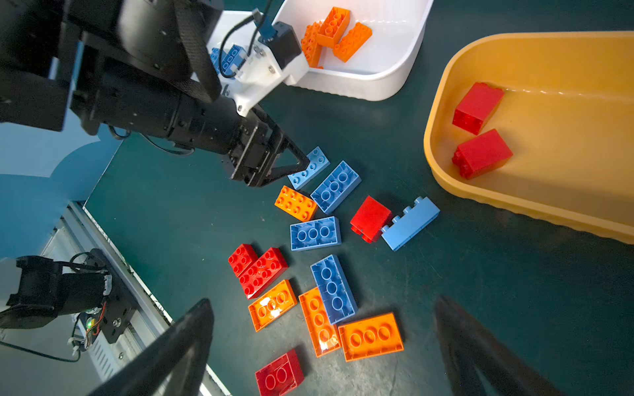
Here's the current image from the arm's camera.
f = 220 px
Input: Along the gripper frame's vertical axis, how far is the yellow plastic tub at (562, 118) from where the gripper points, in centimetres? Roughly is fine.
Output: The gripper's vertical error to the yellow plastic tub at (562, 118), expressed in its own frame, is 4 cm up.
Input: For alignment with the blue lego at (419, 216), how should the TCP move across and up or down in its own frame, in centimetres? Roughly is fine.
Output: The sideways and vertical offset from the gripper's axis to the blue lego at (419, 216) is 11 cm to the right and 5 cm down.
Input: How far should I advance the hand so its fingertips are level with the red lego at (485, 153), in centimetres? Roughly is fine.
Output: About 17 cm, forward only.
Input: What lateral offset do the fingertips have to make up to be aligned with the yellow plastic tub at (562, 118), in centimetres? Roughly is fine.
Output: I'd say 27 cm to the right.
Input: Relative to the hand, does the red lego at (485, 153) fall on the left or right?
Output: Right, that's it.
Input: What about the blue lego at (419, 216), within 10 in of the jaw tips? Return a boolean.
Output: True
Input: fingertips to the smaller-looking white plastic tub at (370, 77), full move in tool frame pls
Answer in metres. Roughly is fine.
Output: It's 0.07 m to the right, 0.08 m up and 0.25 m forward in the gripper's frame.
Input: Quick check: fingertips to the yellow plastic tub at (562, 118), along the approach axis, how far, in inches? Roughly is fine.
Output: That'd be 8 in.
